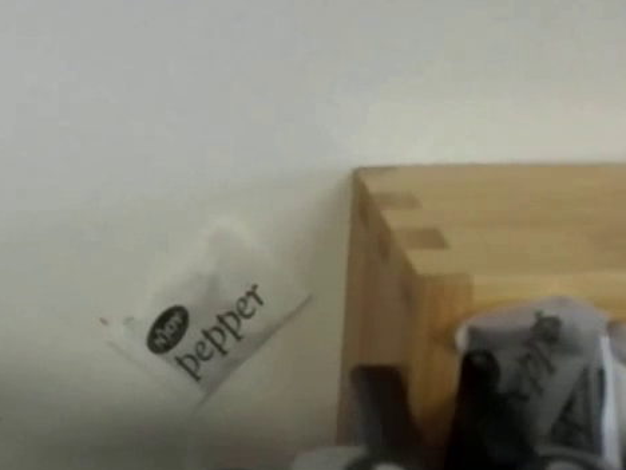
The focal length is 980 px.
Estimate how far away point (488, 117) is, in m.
0.199
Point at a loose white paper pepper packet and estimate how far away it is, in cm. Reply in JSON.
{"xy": [217, 316], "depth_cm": 21.3}
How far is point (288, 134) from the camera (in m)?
0.197
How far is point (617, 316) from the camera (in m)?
0.150
